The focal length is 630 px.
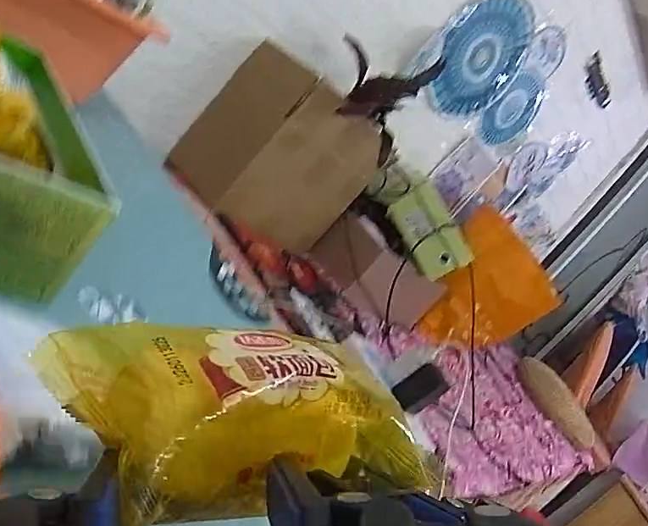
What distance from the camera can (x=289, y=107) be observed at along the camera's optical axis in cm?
82.8

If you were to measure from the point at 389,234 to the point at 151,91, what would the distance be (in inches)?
18.57

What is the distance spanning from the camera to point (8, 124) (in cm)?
26.3

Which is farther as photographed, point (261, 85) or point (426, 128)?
point (426, 128)

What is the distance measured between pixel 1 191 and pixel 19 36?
0.903 ft

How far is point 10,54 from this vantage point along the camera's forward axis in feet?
1.239

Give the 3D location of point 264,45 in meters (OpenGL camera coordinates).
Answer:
(-0.076, 0.317, -0.877)

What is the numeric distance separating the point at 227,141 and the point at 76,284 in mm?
565

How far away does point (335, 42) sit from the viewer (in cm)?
96.5

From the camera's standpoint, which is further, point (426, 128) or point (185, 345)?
point (426, 128)

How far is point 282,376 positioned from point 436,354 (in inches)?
43.79

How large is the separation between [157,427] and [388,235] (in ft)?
3.204

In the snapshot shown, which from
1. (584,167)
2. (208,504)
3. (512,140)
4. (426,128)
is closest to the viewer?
(208,504)

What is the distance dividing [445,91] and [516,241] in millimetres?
349

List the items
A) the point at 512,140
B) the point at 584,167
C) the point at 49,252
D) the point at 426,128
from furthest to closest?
the point at 584,167
the point at 512,140
the point at 426,128
the point at 49,252

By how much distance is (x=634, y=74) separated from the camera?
1609 mm

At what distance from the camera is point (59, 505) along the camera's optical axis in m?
0.089

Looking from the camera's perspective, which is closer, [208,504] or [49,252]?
[208,504]

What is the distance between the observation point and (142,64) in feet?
2.614

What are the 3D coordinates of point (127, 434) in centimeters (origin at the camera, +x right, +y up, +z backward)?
(-4.2, -3.7, -12.8)

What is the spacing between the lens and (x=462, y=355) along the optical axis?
1.414 m

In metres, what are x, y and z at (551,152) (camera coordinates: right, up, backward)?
(0.624, 0.301, -1.617)

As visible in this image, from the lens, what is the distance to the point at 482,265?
4.214 ft
